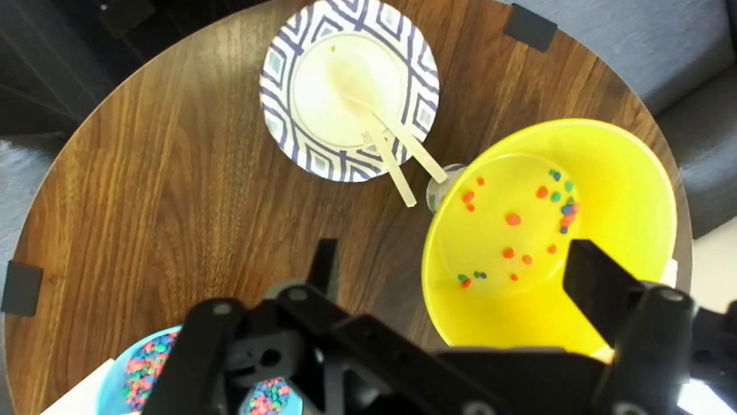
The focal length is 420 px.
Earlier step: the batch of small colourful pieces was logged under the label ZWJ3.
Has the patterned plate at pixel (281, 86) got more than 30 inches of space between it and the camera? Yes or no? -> no
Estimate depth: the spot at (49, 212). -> ~14.7 inches
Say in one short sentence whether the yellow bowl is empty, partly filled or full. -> The yellow bowl is mostly empty, with just a few small colourful pieces in it.
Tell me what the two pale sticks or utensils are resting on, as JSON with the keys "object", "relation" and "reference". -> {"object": "two pale utensils", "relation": "on", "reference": "patterned plate"}
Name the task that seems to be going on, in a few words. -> Moving small colourful pieces between bowls
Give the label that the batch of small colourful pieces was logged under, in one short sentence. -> The batch was logged under the label ZWJ3.
